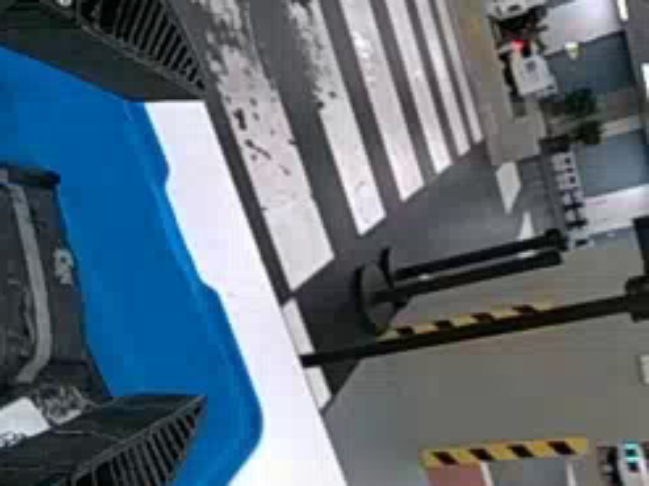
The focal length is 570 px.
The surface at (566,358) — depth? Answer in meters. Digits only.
2.32
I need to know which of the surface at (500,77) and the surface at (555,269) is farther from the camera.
surface at (500,77)
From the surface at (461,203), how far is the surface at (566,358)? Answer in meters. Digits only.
2.49
